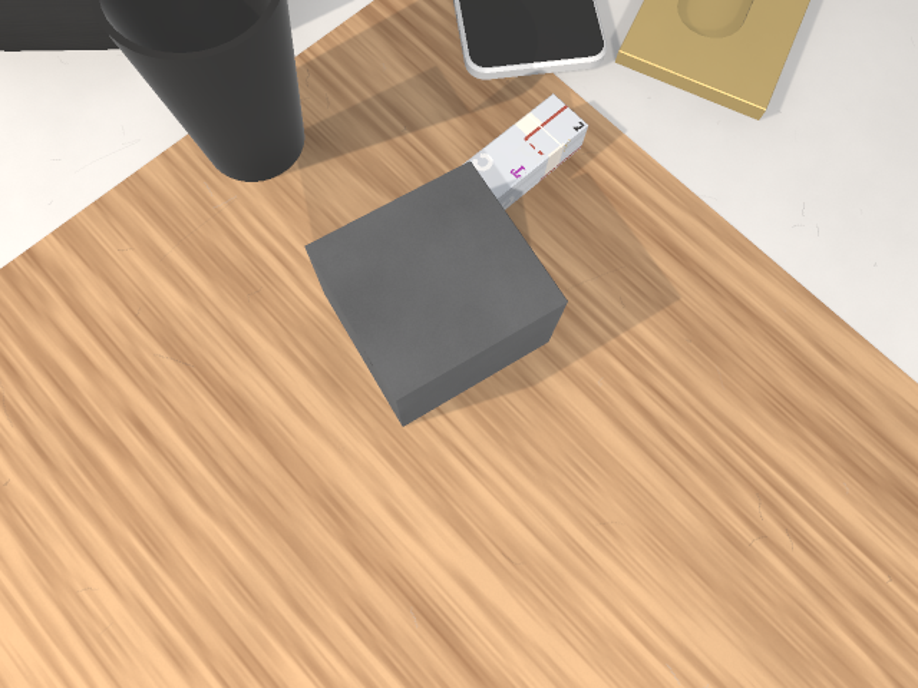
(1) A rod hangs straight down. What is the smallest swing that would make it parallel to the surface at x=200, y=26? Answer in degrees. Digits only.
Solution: 6
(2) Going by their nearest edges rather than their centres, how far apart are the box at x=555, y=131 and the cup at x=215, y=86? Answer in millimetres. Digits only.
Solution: 77
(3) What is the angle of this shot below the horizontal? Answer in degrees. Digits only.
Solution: 72
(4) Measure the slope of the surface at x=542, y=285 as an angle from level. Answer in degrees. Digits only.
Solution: 0
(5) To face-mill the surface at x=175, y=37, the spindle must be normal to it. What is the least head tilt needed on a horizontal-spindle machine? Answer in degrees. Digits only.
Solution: 6
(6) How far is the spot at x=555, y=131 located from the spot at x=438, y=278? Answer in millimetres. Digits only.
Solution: 107
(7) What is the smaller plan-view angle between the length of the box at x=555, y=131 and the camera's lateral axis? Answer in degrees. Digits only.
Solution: 42
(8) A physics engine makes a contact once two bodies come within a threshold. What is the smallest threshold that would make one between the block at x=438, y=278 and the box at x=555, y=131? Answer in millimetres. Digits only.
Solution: 9
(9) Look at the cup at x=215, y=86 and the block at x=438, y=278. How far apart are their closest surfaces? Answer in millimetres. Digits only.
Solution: 60
